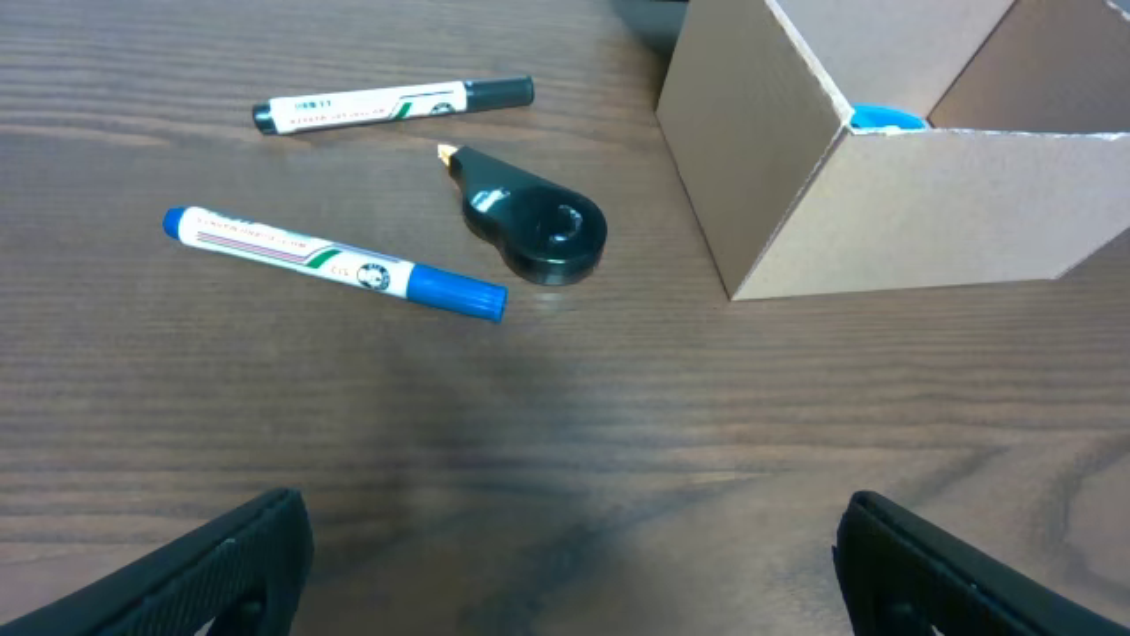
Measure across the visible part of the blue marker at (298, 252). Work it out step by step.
Real size ≈ 13.9 cm
Edges: (164, 218), (503, 304)
Size in pixels = √((503 - 164)² + (304 - 218)²) = 350 px
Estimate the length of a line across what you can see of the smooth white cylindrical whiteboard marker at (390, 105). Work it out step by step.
Real size ≈ 13.9 cm
Edges: (253, 118), (532, 92)
Size in pixels = √((532 - 253)² + (118 - 92)²) = 280 px
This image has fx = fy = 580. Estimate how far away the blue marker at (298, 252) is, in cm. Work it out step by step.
Distance = focal length × real size / size in pixels = 580 × 13.9 / 350 = 23.0 cm
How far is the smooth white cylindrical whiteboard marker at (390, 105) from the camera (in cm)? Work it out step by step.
Distance = focal length × real size / size in pixels = 580 × 13.9 / 280 = 28.8 cm
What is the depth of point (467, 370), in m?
0.23
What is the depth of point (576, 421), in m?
0.22
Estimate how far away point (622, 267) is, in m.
0.27
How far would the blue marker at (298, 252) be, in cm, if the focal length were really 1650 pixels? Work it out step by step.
Distance = focal length × real size / size in pixels = 1650 × 13.9 / 350 = 65.5 cm
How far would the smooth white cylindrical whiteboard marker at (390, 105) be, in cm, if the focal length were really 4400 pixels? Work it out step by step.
Distance = focal length × real size / size in pixels = 4400 × 13.9 / 280 = 218.4 cm
